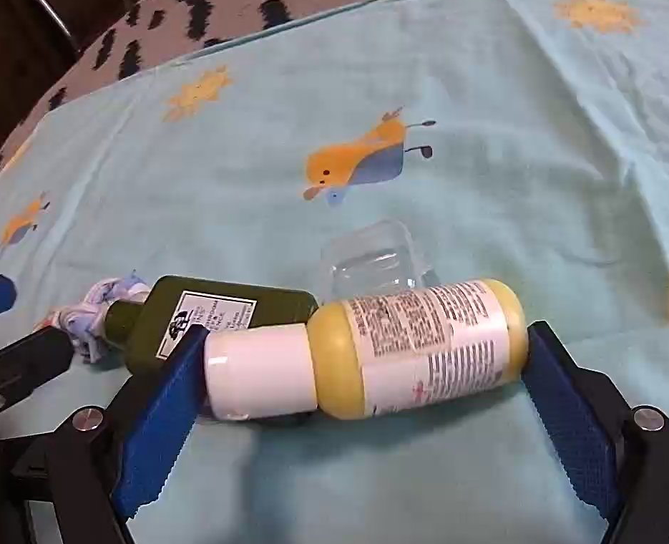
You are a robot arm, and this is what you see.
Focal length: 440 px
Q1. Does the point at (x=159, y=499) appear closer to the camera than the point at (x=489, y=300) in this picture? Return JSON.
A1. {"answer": false}

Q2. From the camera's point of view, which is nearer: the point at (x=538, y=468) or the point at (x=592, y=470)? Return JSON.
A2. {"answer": "point at (x=592, y=470)"}

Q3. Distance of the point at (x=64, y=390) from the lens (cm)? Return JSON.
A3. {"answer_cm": 17}

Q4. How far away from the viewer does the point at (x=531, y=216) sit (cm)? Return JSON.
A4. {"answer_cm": 14}

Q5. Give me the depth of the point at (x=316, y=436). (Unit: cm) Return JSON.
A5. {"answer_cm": 13}

